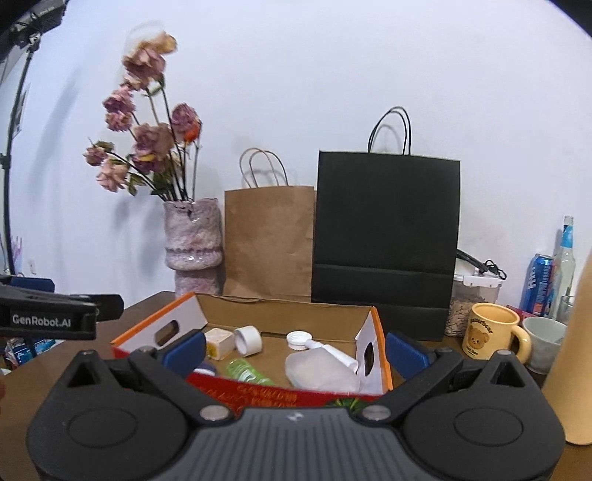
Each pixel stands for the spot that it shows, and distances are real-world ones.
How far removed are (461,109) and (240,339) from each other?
0.654m

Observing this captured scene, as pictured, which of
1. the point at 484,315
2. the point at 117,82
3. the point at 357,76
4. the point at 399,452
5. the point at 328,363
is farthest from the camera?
the point at 117,82

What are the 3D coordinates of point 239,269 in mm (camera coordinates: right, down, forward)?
(-130, 5, 610)

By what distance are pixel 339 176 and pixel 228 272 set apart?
33.5 centimetres

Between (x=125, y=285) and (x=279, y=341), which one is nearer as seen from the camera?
(x=279, y=341)

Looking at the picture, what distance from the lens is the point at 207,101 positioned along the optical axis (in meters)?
0.594

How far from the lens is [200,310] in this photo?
50.9cm

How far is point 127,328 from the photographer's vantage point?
484 millimetres

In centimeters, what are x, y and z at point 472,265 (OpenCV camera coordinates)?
(33.6, -0.3, 45.0)

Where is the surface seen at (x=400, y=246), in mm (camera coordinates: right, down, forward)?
(181, -37, 456)

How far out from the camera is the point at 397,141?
1.700 feet

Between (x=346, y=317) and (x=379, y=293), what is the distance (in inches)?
3.04

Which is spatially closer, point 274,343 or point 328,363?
point 328,363

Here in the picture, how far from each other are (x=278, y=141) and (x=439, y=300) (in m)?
0.479

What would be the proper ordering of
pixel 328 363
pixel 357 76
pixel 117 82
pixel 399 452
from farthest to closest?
pixel 117 82, pixel 357 76, pixel 328 363, pixel 399 452

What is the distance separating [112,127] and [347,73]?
56.0 centimetres

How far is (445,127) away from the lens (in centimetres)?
48.0

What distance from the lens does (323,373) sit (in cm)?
32.5

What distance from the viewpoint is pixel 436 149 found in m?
0.499

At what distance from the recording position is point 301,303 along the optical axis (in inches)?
18.65

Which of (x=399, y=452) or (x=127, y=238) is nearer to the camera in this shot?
(x=399, y=452)

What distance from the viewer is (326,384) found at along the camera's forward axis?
304mm

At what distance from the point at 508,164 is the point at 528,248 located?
0.674 feet
